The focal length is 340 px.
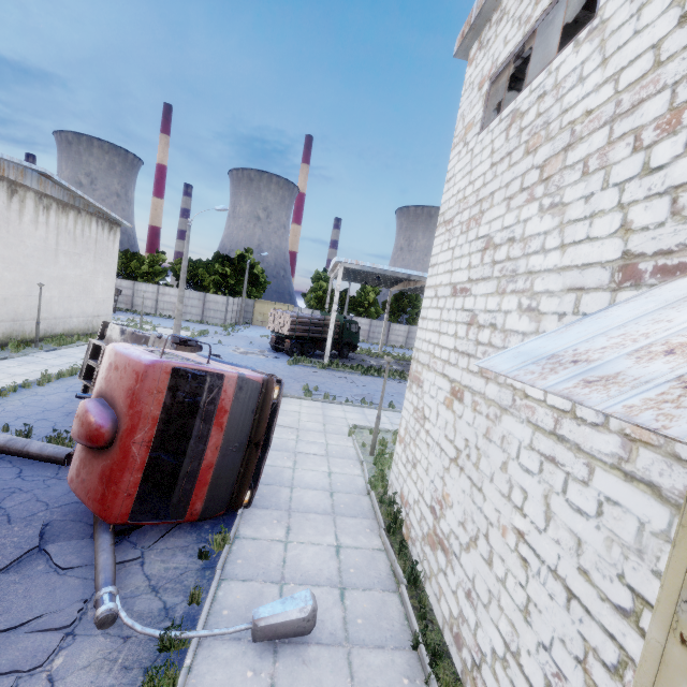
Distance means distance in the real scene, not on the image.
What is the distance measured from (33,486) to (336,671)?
22.6 ft

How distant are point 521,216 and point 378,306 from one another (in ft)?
171

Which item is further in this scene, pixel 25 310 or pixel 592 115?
pixel 25 310

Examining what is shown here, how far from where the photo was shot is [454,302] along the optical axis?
6691mm

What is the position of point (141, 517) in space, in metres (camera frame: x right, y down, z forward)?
(-3.92, 3.38, 6.66)

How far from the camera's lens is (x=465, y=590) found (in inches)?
190

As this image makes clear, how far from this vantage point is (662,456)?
2.55 m

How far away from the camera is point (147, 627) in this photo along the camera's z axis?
14.4ft

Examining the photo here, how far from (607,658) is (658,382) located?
2.93 m

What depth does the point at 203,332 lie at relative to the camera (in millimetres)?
32500

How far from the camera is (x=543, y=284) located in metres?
4.18

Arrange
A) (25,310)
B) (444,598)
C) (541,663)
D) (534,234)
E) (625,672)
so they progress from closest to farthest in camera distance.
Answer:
(625,672) → (541,663) → (534,234) → (444,598) → (25,310)

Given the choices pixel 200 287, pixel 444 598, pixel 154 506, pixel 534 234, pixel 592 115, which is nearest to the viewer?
pixel 592 115

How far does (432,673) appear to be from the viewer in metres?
4.48

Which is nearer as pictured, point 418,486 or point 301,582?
point 301,582

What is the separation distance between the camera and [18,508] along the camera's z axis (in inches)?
251

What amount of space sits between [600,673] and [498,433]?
2354mm

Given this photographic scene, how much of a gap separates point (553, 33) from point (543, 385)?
9.52 m

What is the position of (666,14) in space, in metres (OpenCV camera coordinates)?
(2.91, -2.96, 3.09)

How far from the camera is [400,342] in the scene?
54.0 m

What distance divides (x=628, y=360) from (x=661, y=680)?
98.4 inches

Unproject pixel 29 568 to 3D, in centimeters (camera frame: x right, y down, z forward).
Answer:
(-473, 339, 518)

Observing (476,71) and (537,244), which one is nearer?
(537,244)
